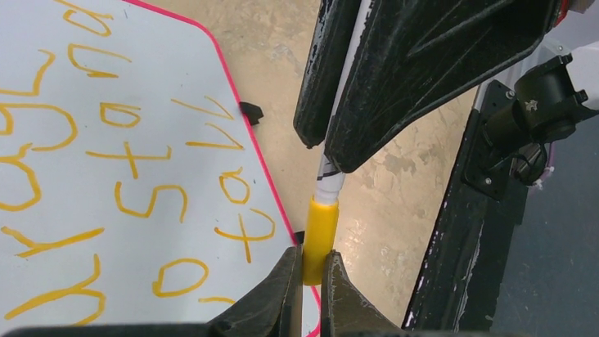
> The board located at (136,231) is the goal; which way does the yellow cap located at (322,220) move relative to the camera: farther or closer?
farther
> The yellow cap located at (322,220) stays put; if you carried the board located at (136,231) there, would you move it right or left across the image?
right
> Can you confirm whether the yellow cap located at (322,220) is wider than 3 cm? Answer yes or no.
no
